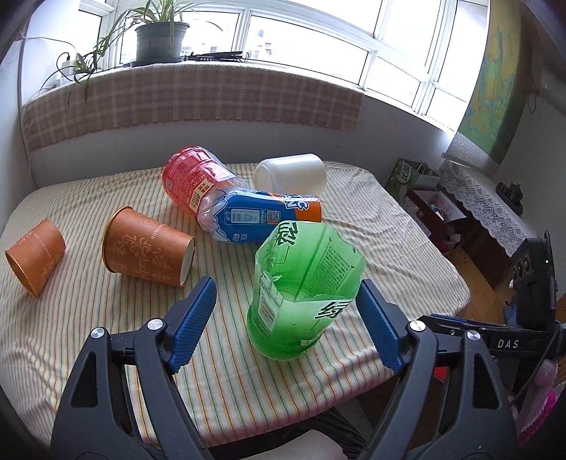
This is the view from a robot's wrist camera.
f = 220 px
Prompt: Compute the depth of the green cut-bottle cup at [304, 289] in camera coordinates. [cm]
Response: 15.6 cm.

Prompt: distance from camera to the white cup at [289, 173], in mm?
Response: 296 mm.

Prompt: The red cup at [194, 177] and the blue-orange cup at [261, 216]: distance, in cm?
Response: 9.0 cm.

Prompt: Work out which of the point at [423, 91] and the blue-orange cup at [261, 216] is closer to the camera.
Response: The blue-orange cup at [261, 216].

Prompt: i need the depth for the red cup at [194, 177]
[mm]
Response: 229 mm.

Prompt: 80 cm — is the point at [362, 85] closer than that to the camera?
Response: No.

